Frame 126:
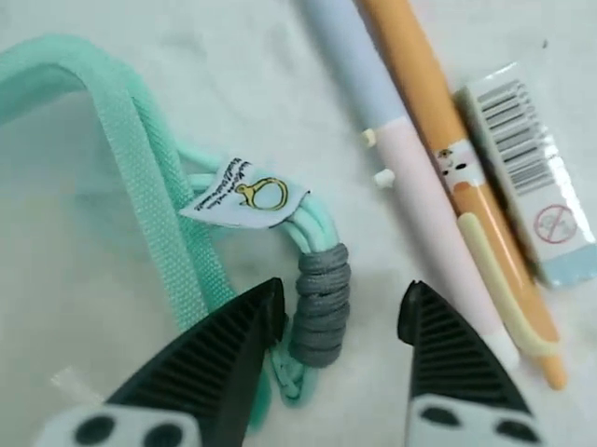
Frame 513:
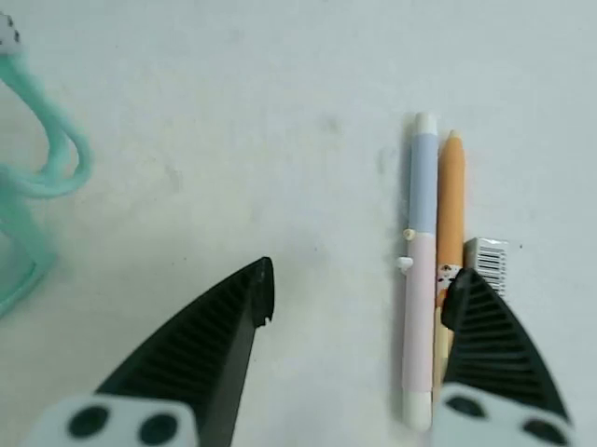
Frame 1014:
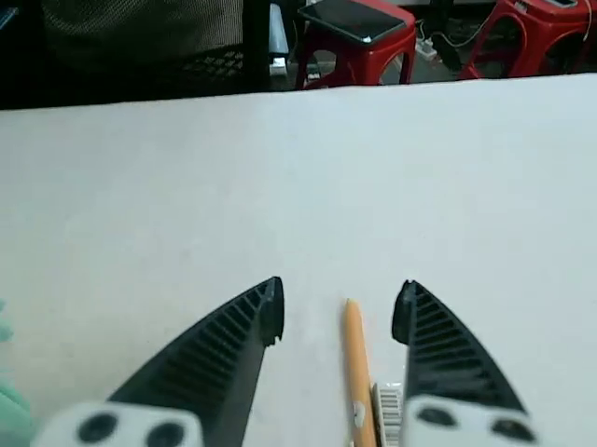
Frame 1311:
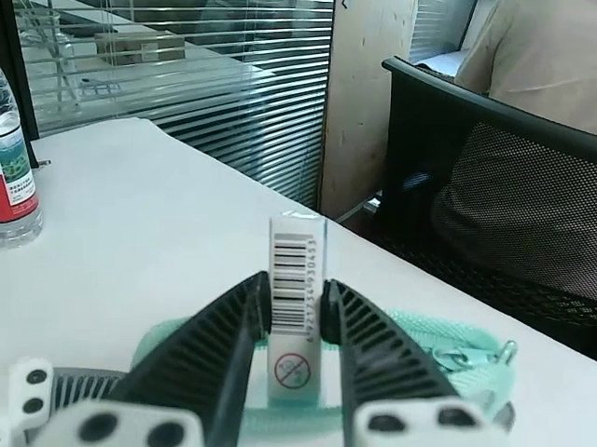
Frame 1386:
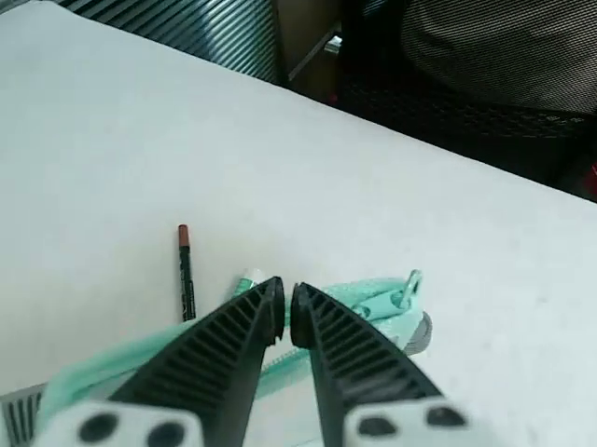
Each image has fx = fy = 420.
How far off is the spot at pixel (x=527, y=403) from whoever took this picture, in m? Approximately 0.327 m
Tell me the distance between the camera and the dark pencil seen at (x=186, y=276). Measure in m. Approximately 0.376 m
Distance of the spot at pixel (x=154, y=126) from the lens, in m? Approximately 0.484 m
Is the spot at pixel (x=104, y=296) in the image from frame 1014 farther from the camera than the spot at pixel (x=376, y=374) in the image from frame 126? Yes
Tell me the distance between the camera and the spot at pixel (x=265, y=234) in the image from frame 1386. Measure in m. Approximately 0.407 m
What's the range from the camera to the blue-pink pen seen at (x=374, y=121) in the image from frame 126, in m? Approximately 0.127 m
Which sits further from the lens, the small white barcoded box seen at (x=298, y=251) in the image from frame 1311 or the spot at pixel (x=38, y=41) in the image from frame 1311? The spot at pixel (x=38, y=41) in the image from frame 1311
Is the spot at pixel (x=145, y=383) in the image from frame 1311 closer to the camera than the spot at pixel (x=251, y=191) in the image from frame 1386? Yes
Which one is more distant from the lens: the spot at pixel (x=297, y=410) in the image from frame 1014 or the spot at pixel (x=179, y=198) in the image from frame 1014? The spot at pixel (x=179, y=198) in the image from frame 1014
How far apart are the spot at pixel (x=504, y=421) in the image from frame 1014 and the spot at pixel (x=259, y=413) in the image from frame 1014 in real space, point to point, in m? Approximately 0.201 m
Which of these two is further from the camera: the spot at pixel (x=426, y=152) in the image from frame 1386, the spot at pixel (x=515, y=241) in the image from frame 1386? The spot at pixel (x=426, y=152) in the image from frame 1386
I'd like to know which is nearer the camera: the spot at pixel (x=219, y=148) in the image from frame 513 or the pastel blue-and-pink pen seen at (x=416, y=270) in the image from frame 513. The pastel blue-and-pink pen seen at (x=416, y=270) in the image from frame 513
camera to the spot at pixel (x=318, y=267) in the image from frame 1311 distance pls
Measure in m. Approximately 0.138 m
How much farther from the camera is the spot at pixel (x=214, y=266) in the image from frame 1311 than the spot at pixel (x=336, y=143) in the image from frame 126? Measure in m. 0.313 m
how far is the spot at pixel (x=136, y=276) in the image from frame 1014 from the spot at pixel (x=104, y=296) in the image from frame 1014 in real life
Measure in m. Approximately 0.024 m
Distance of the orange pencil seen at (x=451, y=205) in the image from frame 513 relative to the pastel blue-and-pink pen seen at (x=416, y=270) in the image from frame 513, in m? Approximately 0.037 m
